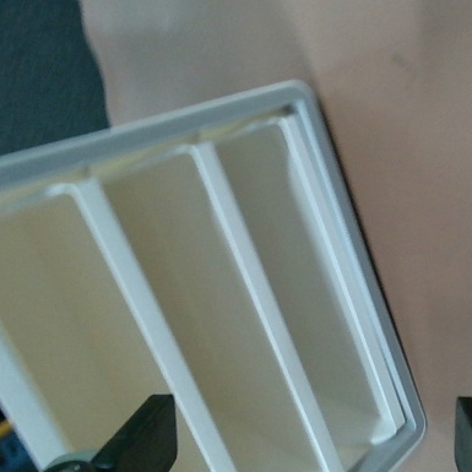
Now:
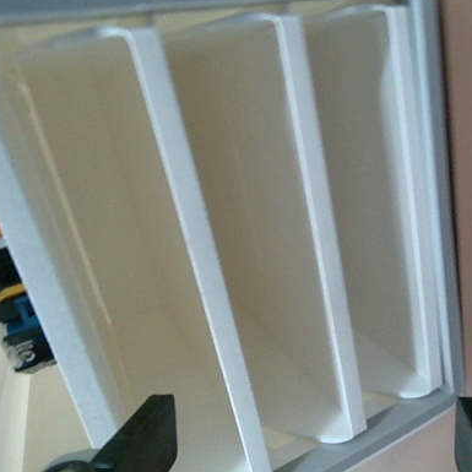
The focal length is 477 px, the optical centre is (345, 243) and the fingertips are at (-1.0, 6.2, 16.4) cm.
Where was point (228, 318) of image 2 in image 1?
[201, 408]
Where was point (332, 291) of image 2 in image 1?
[287, 359]
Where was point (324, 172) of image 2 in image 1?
[257, 262]
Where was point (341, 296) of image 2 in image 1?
[296, 362]
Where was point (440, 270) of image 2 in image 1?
[376, 318]
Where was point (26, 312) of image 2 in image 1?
[10, 451]
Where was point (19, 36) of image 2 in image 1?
out of view
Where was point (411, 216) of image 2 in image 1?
[339, 280]
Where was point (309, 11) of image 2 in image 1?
[217, 136]
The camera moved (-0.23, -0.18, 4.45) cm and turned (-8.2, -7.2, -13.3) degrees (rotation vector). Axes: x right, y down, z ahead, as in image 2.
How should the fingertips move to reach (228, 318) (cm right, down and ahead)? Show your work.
Same point in image 1: (201, 408)
Lens distortion: small, but the shift is too small to rely on once the turn is undone
Depth ≈ 23.9 cm
Right of the camera = (x - centre x) × depth / focal length = (228 - 345) × 23.9 / 477 = -5.9 cm
Down from the camera = (y - centre y) × depth / focal length = (318 - 243) × 23.9 / 477 = 3.8 cm
Offset = (right, down, depth) - fingertips = (-5.9, 3.8, 23.9) - (-1.0, 6.2, 16.4) = (-4.9, -2.4, 7.5) cm
Is that point where the fingertips would close? no
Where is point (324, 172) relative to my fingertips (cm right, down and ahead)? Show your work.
Same point in image 1: (257, 262)
Lens distortion: small
With the camera's turn undone = (257, 262) rotated by (8.2, 7.2, 13.3) degrees = (323, 181)
Shift in y = 181 - 172 = 9 px, too small to triangulate
Depth ≈ 25.3 cm
Right of the camera = (x - centre x) × depth / focal length = (324 - 345) × 25.3 / 477 = -1.1 cm
Down from the camera = (y - centre y) × depth / focal length = (172 - 243) × 25.3 / 477 = -3.8 cm
Offset = (right, down, depth) - fingertips = (-1.1, -3.8, 25.3) - (-1.0, 6.2, 16.4) = (-0.1, -10.0, 8.9) cm
Is that point where the fingertips would close? no
